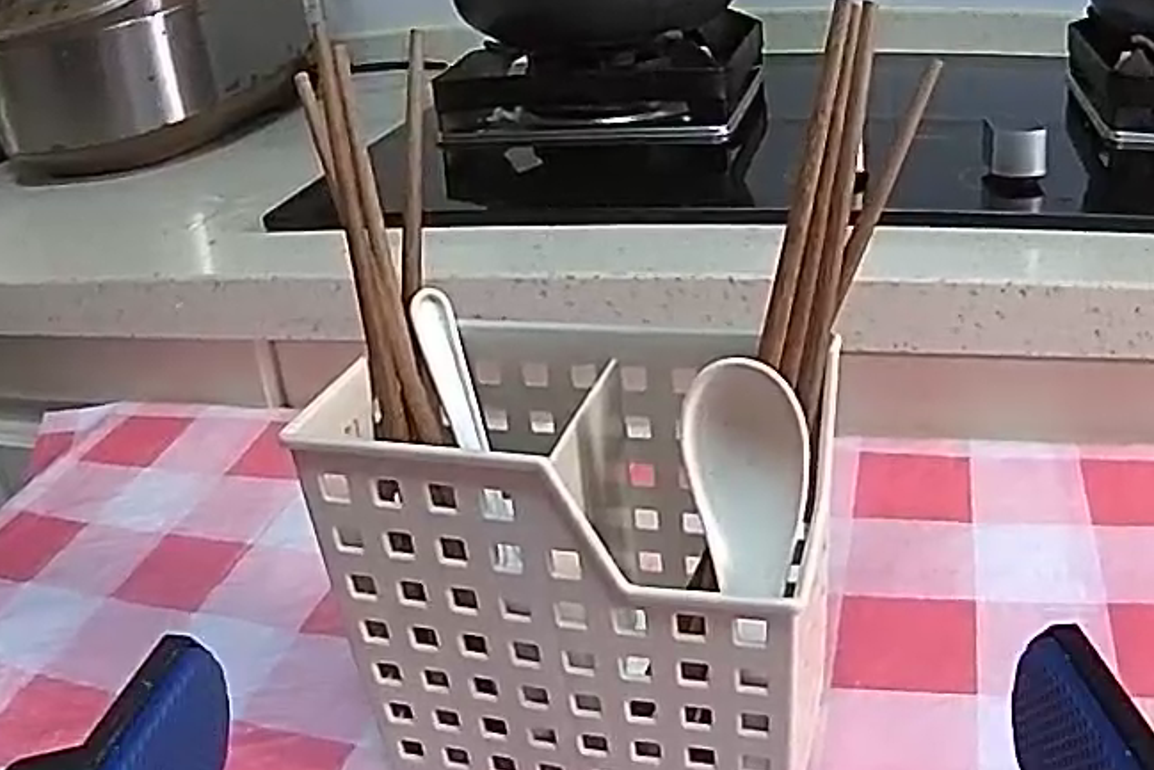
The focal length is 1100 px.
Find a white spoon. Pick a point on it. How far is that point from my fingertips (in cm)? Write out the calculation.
Where the fingertips would meet: at (633, 664), depth ≈ 12.9 cm
White spoon: at (751, 465), depth ≈ 30.7 cm
Ahead = object depth − fingertip depth = 30.7 − 12.9 = 17.8 cm
Right of the fingertips ≈ 3.5 cm
Down from the fingertips ≈ -0.7 cm
Straight-line distance = √(ahead² + right² + down²) = √(17.8² + 3.5² + (-0.7)²) = 18.2 cm
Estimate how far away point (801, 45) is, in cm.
99.2
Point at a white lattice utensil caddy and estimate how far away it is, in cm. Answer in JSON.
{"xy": [532, 642], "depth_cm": 31.3}
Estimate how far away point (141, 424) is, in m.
0.648
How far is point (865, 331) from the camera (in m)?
0.518
